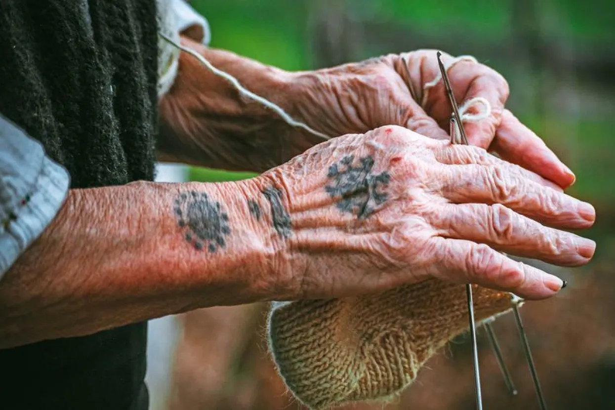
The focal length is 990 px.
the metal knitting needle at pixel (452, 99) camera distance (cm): 55.7
